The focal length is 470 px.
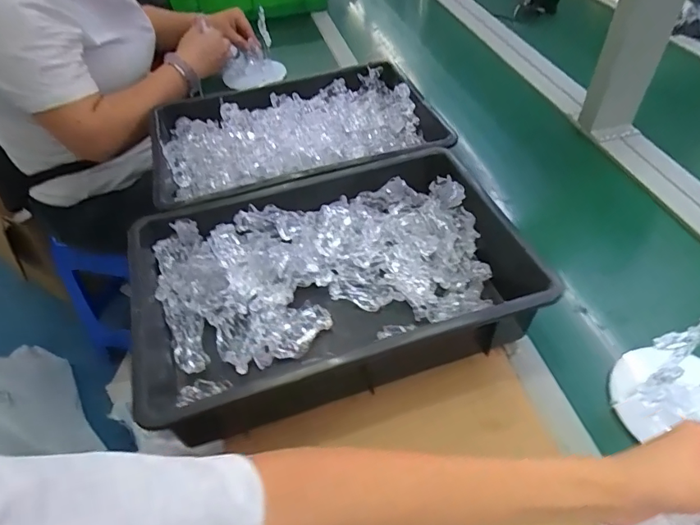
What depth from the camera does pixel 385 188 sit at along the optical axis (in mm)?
603

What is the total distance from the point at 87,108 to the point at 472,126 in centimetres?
134.0

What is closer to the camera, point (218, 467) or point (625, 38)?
point (218, 467)

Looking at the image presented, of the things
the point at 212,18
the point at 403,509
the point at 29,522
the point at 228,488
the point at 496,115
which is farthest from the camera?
the point at 496,115

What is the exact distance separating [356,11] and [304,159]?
1.128m

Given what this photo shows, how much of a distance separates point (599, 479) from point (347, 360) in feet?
0.678

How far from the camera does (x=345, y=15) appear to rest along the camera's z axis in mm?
1532

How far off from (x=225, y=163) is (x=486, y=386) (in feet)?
1.484

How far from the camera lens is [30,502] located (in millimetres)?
207

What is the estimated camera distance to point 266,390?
407 millimetres

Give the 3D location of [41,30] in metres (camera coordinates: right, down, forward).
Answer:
(-0.447, -0.336, 0.687)

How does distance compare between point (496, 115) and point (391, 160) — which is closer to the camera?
point (391, 160)

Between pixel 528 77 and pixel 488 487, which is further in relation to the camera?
pixel 528 77

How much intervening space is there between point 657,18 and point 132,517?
2.856 ft

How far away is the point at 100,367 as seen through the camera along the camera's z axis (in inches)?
55.21

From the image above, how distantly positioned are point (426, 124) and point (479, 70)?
107.1 cm

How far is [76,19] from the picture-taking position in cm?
77.4

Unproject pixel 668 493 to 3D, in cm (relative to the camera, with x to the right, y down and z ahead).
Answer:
(20.0, 14.5, 29.7)

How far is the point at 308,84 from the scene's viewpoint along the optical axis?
2.454 feet

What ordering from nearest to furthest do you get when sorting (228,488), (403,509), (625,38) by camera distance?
1. (228,488)
2. (403,509)
3. (625,38)

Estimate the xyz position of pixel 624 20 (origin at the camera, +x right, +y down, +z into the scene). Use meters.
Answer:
(0.406, -0.358, 0.701)

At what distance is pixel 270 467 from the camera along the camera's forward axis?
0.304 meters

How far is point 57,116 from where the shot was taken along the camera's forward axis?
2.422ft
